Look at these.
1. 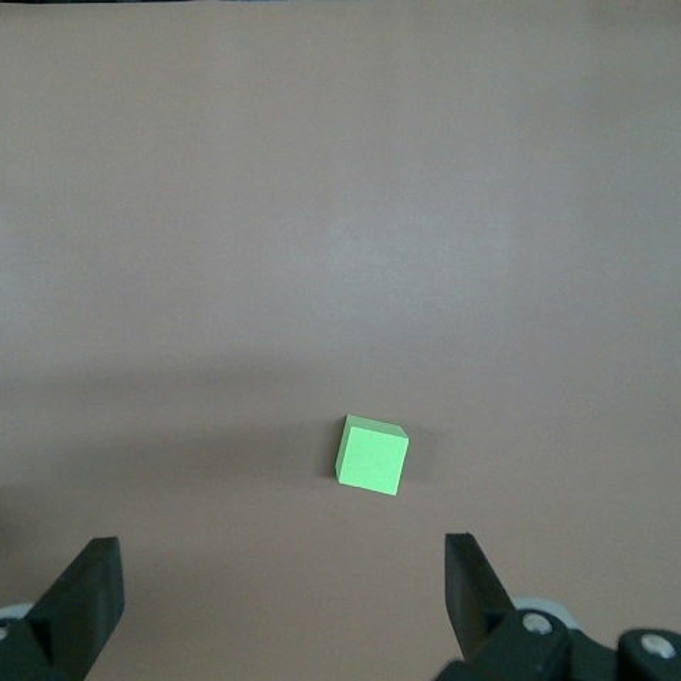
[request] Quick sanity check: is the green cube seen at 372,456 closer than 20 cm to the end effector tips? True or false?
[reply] False
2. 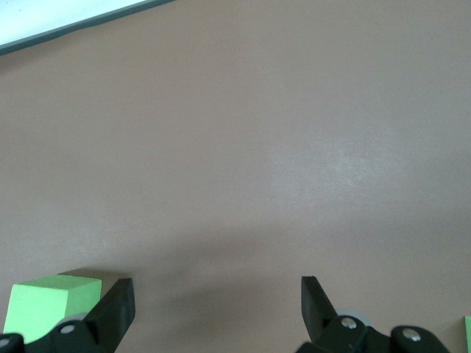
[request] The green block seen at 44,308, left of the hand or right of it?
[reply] Left
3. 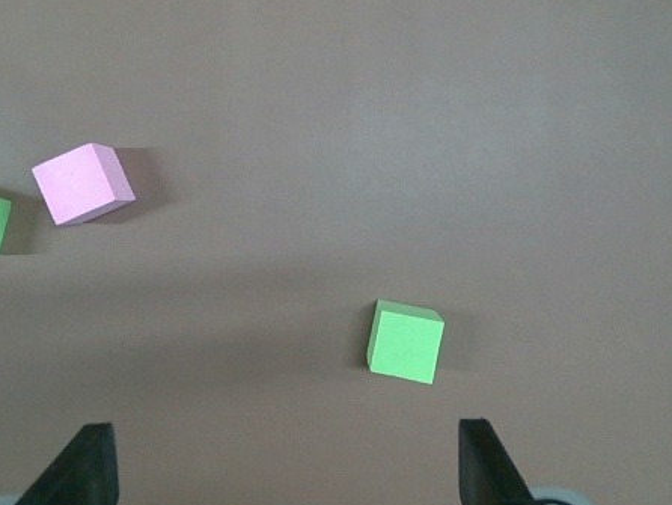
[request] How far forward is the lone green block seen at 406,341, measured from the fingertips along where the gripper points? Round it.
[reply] About 37 cm
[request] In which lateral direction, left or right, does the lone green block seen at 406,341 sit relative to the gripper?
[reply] Right
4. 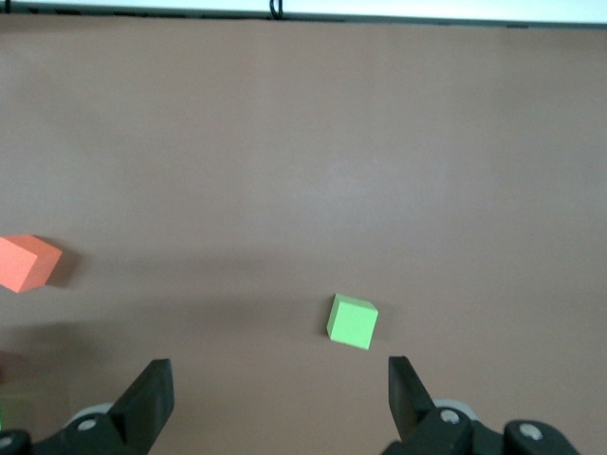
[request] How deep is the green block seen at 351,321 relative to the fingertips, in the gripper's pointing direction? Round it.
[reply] About 37 cm
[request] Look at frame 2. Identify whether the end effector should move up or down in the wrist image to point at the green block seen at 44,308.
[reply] Down
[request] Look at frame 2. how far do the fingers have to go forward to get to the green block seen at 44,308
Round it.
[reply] About 10 cm
